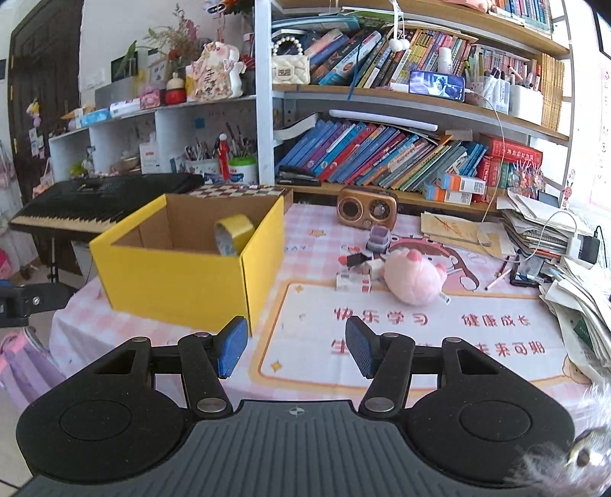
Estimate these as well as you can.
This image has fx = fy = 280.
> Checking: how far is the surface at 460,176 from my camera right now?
Approx. 67.6 cm.
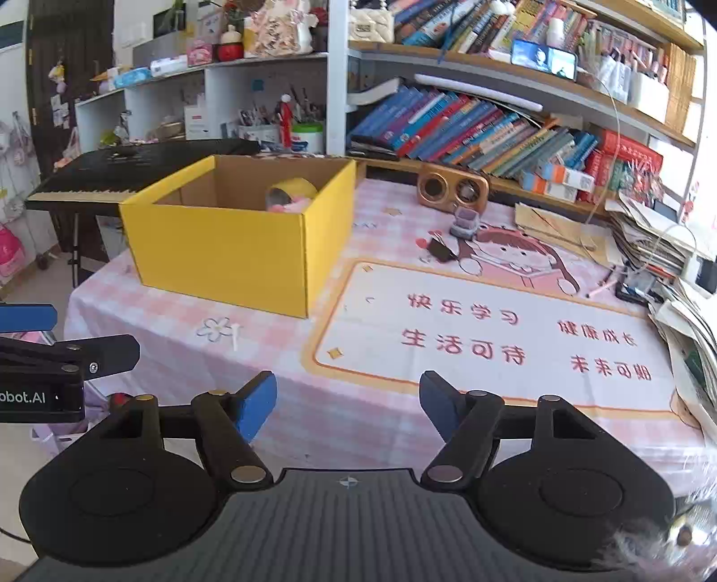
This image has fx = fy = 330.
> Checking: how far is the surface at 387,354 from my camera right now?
Approx. 31.3 cm.
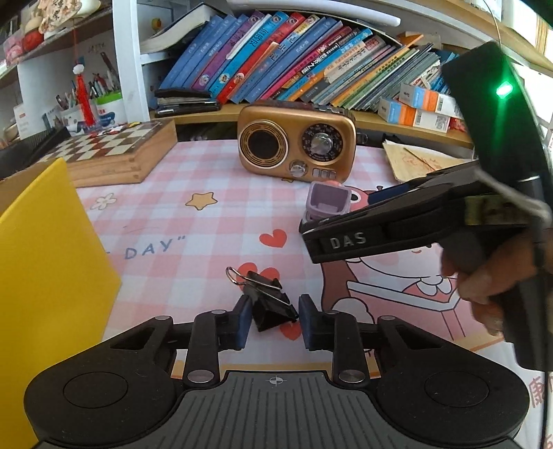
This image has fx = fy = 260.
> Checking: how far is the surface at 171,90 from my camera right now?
Approx. 38.8 cm.
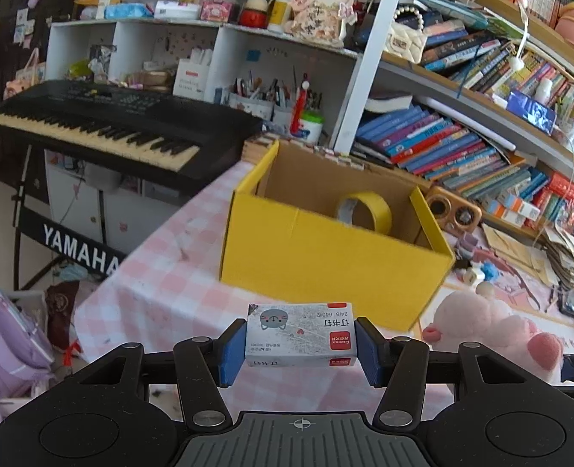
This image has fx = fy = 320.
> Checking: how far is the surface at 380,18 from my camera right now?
Approx. 59.7 cm.
